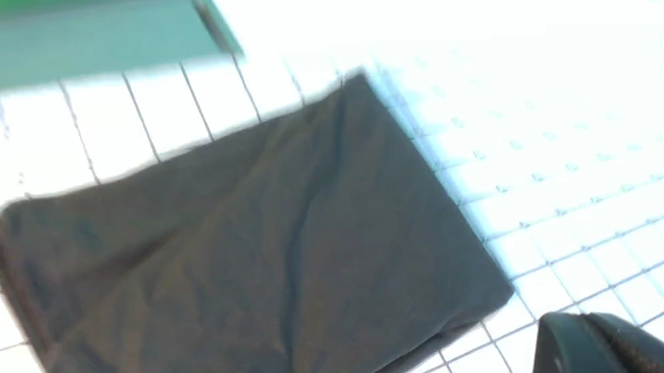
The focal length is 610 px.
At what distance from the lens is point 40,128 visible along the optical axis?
0.47 meters

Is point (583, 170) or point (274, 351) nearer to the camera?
point (274, 351)

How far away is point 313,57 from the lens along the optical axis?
1.968 ft

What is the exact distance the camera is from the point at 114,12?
0.56 meters

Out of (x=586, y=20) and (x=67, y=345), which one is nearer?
(x=67, y=345)

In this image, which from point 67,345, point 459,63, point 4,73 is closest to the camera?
point 67,345

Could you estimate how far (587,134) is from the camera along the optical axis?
649 millimetres

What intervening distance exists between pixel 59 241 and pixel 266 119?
20.0cm

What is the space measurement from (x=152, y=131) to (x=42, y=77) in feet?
0.32

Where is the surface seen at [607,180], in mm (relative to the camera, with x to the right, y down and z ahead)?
(283, -6, 615)

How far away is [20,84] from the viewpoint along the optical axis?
491 mm

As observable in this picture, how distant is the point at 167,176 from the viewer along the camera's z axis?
1.551 feet

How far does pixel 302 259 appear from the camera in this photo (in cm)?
44.1

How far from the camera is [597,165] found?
2.048 ft

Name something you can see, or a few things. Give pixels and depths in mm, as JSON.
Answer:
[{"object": "shirt", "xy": [245, 265], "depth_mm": 423}, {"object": "tablecloth", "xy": [595, 184], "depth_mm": 607}]

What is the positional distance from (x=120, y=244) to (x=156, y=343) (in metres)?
0.08

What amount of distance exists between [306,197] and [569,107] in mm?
366

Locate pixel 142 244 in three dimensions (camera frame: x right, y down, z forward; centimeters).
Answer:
(-13.1, 4.0, 42.9)
